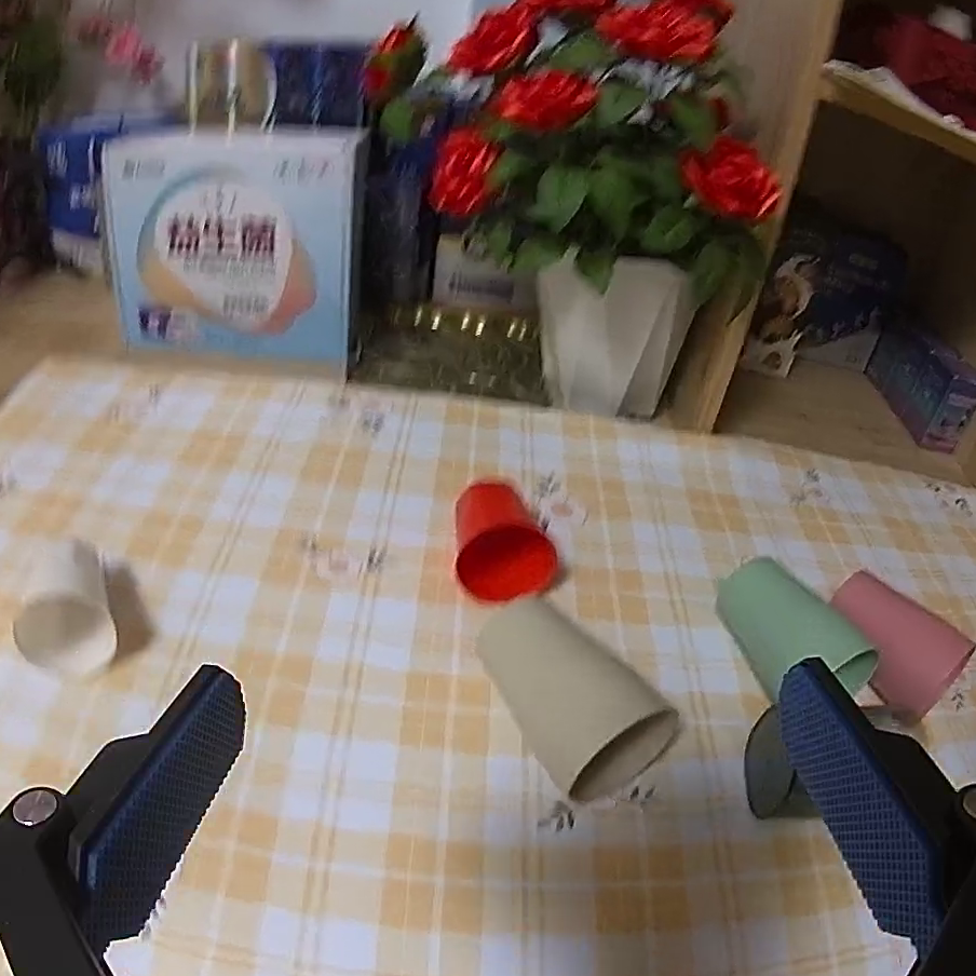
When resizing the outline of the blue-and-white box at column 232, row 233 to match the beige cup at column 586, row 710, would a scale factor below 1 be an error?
no
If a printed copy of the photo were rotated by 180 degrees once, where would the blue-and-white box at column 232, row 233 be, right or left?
right
